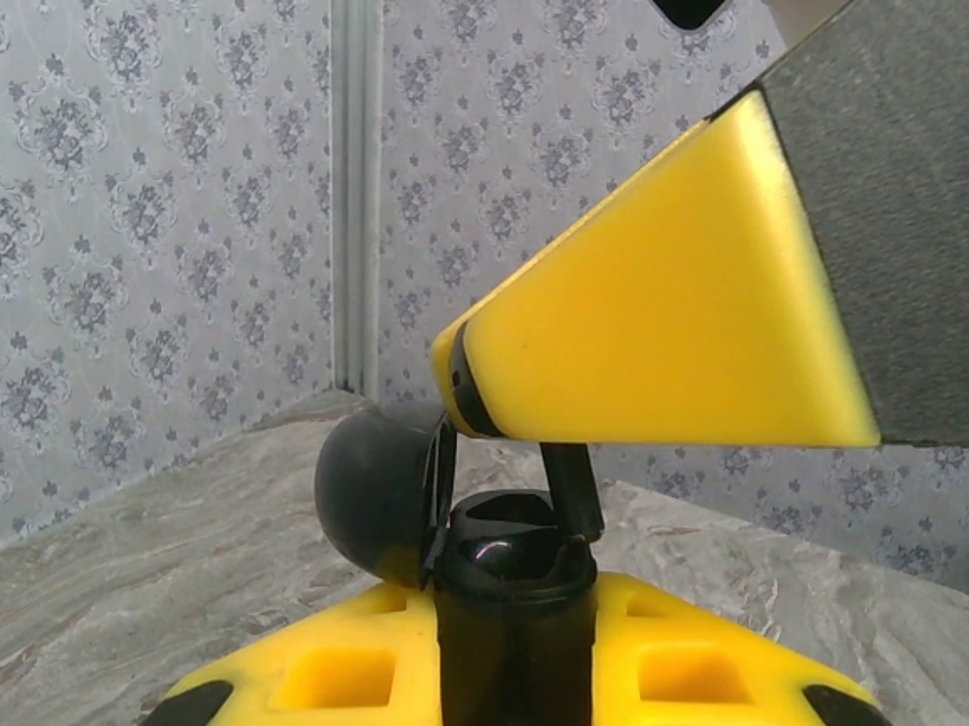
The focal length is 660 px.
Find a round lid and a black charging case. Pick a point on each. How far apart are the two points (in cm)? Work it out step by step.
Round lid: pixel (375, 496), depth ~ 7.6 cm
Black charging case: pixel (516, 639), depth ~ 7.2 cm
Gap in the image plane ~ 2.2 cm
Depth gap = 7.6 - 7.2 = 0.4 cm
Total distance = sqrt(gap in the image plane**2 + depth gap**2) = sqrt(2.2**2 + 0.4**2) = 2.2 cm
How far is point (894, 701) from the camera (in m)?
0.429
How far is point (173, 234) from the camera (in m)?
0.590
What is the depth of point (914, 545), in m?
0.617
